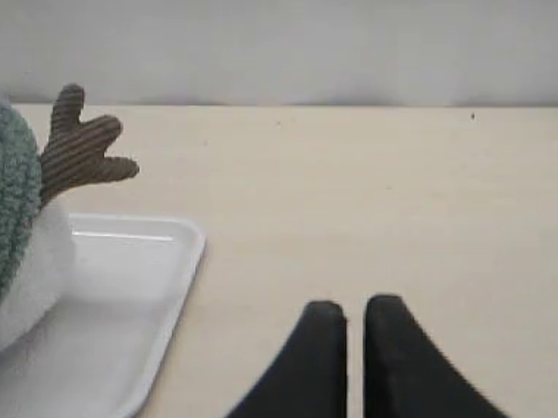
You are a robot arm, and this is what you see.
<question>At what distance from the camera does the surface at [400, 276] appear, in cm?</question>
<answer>It's about 46.9 centimetres away.</answer>
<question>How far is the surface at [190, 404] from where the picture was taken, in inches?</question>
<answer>I'd estimate 14.9 inches.</answer>
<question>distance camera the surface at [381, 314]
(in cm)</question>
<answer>About 10.8 centimetres from the camera.</answer>
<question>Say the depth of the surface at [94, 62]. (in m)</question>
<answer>0.705 metres from the camera.</answer>
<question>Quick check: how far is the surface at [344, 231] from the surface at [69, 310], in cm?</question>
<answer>Roughly 19.1 centimetres.</answer>
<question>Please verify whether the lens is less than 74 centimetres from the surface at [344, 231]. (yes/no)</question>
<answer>yes</answer>
